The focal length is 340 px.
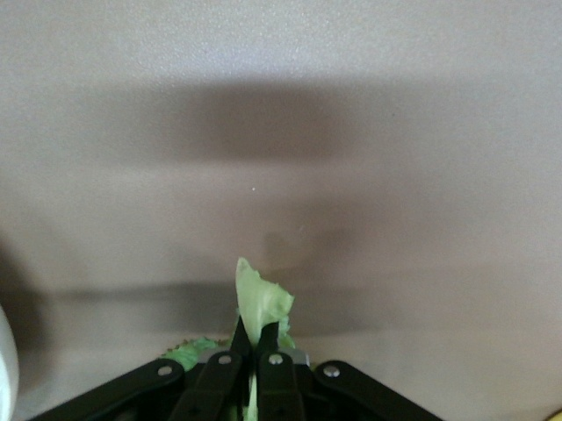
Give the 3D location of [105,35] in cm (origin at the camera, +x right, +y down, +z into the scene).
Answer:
(-6.7, -6.7, 12.8)

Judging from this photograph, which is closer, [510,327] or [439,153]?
[439,153]

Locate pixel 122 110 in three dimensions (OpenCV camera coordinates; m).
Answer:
(-0.065, -0.041, 0.137)

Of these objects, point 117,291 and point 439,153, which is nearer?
point 439,153

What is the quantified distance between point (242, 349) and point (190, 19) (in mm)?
126

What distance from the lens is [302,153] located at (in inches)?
5.65

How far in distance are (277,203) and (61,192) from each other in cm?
9.6

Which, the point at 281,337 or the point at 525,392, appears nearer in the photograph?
the point at 281,337

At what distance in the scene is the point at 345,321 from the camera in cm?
17.3

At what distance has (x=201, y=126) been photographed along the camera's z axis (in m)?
0.14

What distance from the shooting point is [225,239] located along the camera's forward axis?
0.16 meters

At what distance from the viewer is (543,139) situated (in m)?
0.14

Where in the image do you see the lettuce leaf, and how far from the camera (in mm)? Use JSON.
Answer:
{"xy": [260, 303], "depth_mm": 137}

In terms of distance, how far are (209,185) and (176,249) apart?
0.118ft

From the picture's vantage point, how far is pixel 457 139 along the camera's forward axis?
141 mm

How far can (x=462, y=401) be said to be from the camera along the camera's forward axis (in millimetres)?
193

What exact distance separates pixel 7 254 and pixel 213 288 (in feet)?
0.32

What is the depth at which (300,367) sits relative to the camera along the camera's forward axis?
0.399 feet
